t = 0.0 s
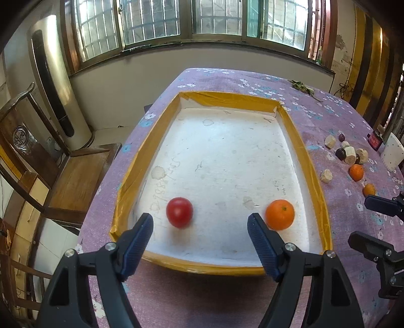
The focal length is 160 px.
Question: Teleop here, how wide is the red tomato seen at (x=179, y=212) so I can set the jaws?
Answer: 2.8 centimeters.

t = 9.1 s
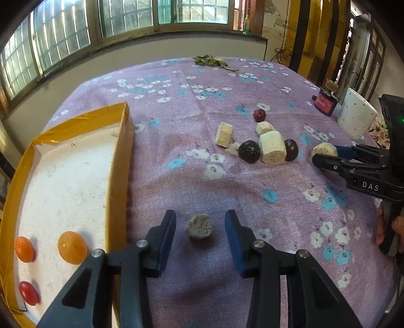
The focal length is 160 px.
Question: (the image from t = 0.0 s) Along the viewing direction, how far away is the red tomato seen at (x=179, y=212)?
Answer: 15.1 centimeters.

